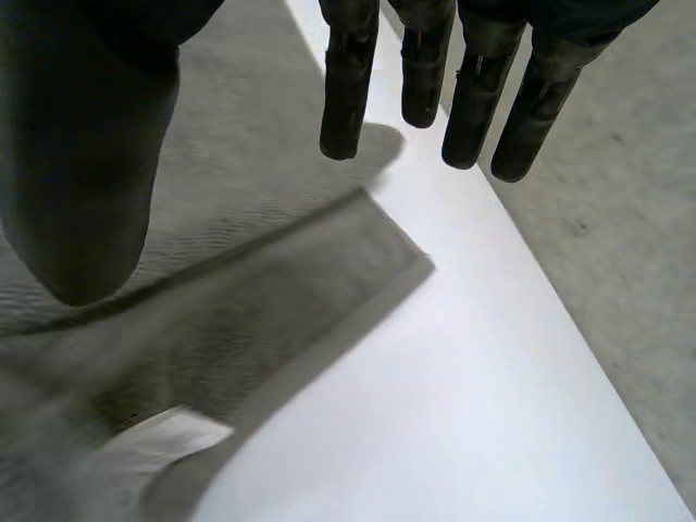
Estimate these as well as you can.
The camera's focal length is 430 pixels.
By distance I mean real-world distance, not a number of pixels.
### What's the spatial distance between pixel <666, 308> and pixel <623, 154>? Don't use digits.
One hundred ninety-nine millimetres.

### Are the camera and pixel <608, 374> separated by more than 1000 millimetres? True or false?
False.

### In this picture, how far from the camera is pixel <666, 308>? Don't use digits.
Five hundred twenty-seven millimetres.

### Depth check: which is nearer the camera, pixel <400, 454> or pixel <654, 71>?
Pixel <400, 454>.

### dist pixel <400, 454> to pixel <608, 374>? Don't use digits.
Four hundred eighteen millimetres.

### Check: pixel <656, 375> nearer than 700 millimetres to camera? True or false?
True.

